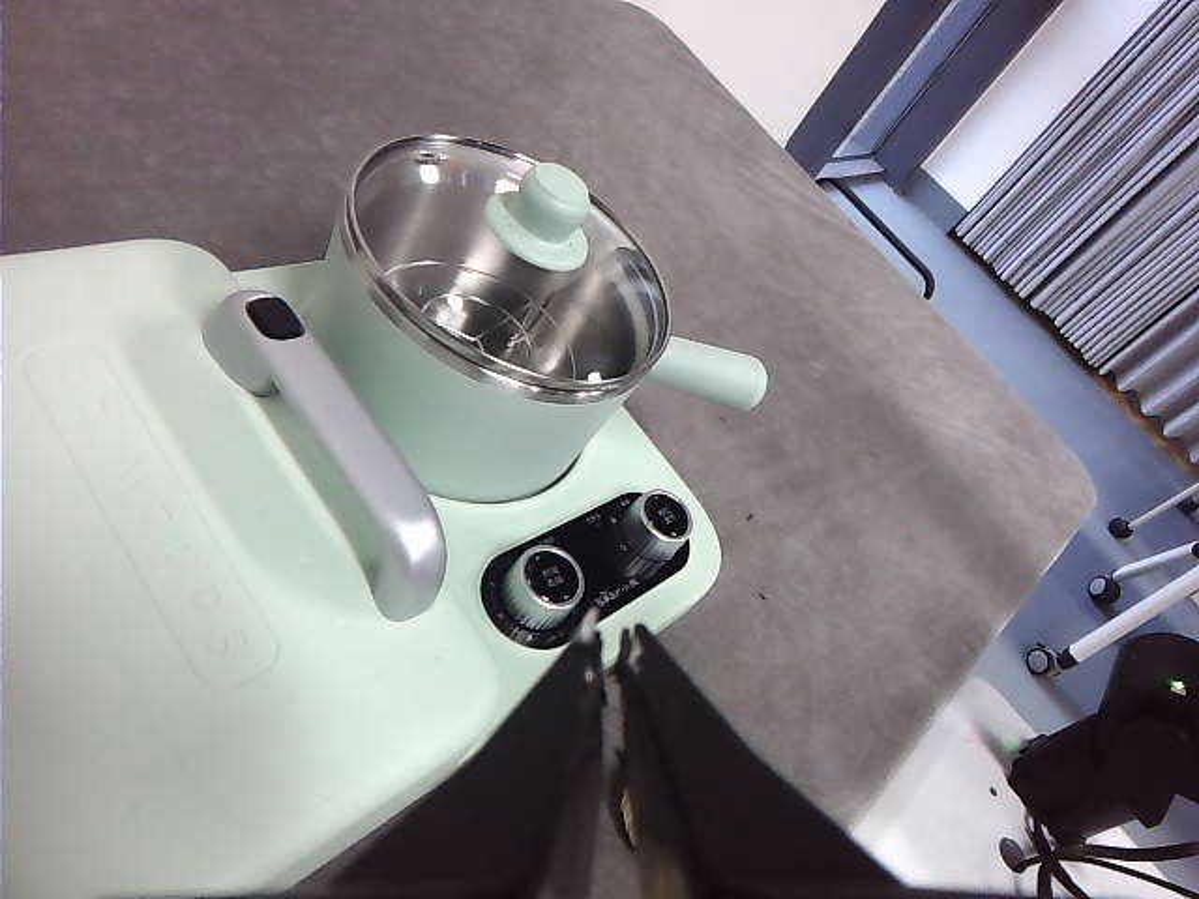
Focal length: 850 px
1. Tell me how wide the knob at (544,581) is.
3.3 cm.
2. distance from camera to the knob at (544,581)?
37.8 cm.
